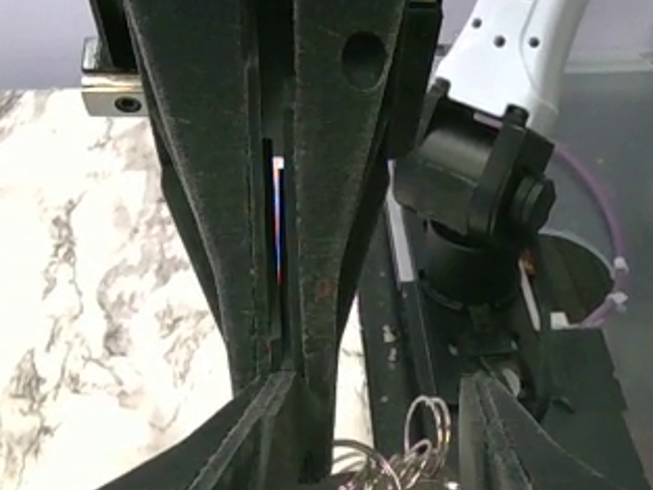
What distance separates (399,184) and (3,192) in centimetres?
33.3

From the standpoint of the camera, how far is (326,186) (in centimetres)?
14.5

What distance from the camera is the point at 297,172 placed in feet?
0.47

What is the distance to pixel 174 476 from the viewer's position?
0.10m

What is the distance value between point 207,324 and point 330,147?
41.0 cm

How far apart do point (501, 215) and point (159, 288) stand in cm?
24.6

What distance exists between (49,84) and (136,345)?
1.107 feet

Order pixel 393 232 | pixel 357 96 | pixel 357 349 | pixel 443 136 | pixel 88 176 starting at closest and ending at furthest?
pixel 357 96
pixel 443 136
pixel 357 349
pixel 393 232
pixel 88 176

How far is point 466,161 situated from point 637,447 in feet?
0.64

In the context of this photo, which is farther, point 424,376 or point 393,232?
point 393,232

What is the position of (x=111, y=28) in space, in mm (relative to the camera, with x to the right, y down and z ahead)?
(-46, -47, 185)

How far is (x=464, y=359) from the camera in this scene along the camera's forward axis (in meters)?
0.50

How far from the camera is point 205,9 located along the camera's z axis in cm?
13.4

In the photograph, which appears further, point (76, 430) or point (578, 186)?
point (578, 186)

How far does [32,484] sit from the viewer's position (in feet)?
1.50

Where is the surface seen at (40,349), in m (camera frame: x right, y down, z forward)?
(-0.178, 0.066, 0.529)

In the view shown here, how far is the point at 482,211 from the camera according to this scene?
0.44 metres

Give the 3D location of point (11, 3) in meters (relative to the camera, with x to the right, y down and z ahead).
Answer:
(-0.259, -0.199, 0.719)

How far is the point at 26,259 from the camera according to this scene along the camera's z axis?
23.19 inches

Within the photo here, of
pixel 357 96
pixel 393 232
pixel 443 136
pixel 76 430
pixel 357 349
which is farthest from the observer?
pixel 393 232

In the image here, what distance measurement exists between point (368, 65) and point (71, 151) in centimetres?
57.8

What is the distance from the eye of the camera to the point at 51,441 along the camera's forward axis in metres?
0.48

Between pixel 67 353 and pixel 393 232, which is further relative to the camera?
pixel 393 232
